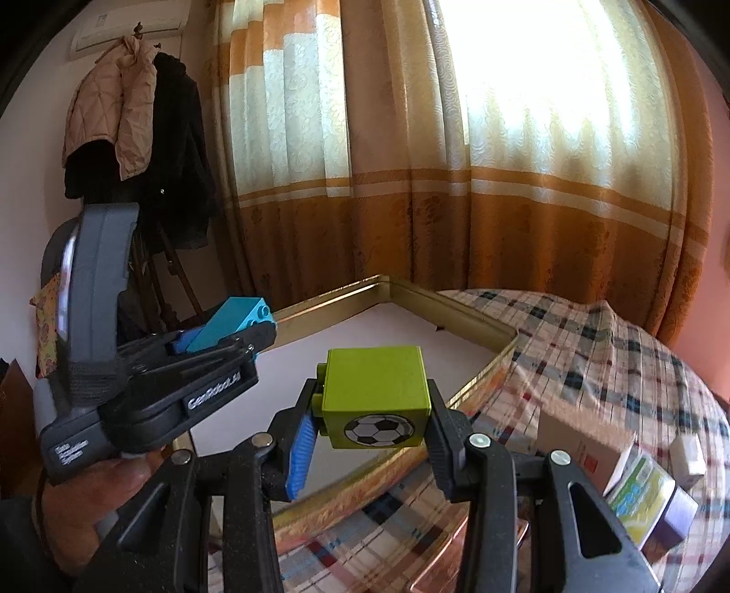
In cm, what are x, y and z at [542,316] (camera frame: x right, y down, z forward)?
(24.1, 0.2, 33.5)

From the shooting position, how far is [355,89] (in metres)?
0.558

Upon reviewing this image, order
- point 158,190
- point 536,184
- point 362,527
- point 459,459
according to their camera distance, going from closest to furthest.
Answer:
point 459,459, point 362,527, point 536,184, point 158,190

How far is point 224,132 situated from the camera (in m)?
1.089

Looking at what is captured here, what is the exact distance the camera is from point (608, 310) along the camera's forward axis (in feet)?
0.956

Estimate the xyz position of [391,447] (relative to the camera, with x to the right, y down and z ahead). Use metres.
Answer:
(0.009, 0.053, 0.103)

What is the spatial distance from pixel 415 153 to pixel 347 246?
384 mm

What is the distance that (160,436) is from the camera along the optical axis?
80mm

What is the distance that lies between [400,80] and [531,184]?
432 millimetres

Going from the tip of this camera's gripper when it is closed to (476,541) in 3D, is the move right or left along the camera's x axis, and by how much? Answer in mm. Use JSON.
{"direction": "right", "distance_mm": 21}

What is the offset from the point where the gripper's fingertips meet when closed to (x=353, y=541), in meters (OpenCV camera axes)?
(-0.011, 0.107, 0.005)

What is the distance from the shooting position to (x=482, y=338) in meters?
0.275

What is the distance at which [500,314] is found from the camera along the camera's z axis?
1.153 feet

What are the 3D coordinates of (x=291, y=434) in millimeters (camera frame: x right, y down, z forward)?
(-24, 37, 79)

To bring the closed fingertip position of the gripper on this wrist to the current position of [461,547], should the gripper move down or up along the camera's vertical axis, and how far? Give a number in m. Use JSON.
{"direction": "down", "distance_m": 0.096}

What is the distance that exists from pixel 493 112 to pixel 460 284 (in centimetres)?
46.3

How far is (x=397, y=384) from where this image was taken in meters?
0.098

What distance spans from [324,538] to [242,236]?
4.870 feet

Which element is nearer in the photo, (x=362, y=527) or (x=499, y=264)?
(x=362, y=527)

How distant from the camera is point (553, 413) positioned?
15.7cm

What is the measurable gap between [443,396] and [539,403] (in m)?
0.098

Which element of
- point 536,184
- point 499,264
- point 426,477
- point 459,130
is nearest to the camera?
point 426,477

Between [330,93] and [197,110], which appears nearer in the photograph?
[330,93]

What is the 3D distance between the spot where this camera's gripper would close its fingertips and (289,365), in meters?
0.170

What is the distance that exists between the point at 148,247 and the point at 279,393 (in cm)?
127.9

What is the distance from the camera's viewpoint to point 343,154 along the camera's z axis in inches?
30.47

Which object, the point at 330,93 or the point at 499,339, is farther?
the point at 330,93
